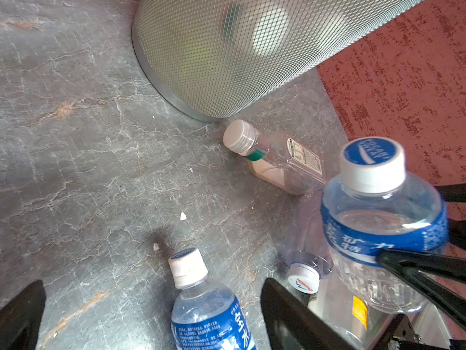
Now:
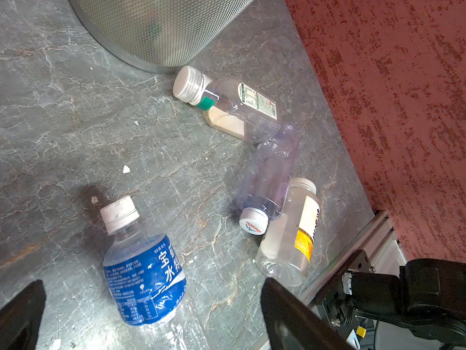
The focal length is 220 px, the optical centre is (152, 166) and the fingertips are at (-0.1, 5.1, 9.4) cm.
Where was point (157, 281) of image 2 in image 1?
[236, 346]
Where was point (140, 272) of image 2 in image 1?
[220, 334]
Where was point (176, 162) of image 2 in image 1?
[226, 211]
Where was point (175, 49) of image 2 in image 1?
[231, 104]
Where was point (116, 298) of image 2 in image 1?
out of view
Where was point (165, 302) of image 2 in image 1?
out of view
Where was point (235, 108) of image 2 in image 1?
[284, 162]
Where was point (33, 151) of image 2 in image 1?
[105, 195]
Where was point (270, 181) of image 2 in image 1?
[317, 236]
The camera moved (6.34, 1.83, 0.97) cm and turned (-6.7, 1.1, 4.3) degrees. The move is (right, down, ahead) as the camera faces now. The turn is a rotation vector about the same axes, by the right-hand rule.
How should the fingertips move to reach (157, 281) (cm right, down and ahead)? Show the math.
Match in image 1: (236, 346)
Lens distortion: small
Corrected for the turn = (236, 346) rotated by (6.7, -1.1, -4.3) degrees = (236, 300)
Parallax in x = 236 − 157 = 79 px
Pixels from centre = 236 − 152 = 84 px
Depth = (focal length × move right − pixels from centre × move ahead) ÷ parallax = (220 × 6.34 − 84 × 0.97) ÷ 79 = (1394.8 − 81.48) ÷ 79 = 1313.32 ÷ 79 = 16.6 cm
Right of the camera ≈ 0.4 cm
Down from the camera ≈ 8.1 cm
Offset = (right, down, depth) − fingertips = (0.4, 8.1, 16.6) − (-0.1, 5.1, 9.4) = (0.5, 3.0, 7.2) cm
Is that point where the fingertips would close? no
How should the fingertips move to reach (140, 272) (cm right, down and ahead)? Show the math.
Match in image 1: (220, 334)
Lens distortion: small
Corrected for the turn = (220, 334) rotated by (6.7, -1.1, -4.3) degrees = (221, 291)
Parallax in x = 221 − 140 = 81 px
Pixels from centre = 221 − 152 = 69 px
Depth = (focal length × move right − pixels from centre × move ahead) ÷ parallax = (220 × 6.34 − 69 × 0.97) ÷ 81 = (1394.8 − 66.93) ÷ 81 = 1327.87 ÷ 81 = 16.4 cm
Right of the camera ≈ -0.9 cm
Down from the camera ≈ 7.3 cm
Offset = (right, down, depth) − fingertips = (-0.9, 7.3, 16.4) − (-0.1, 5.1, 9.4) = (-0.8, 2.2, 7.0) cm
Is that point where the fingertips would close? no
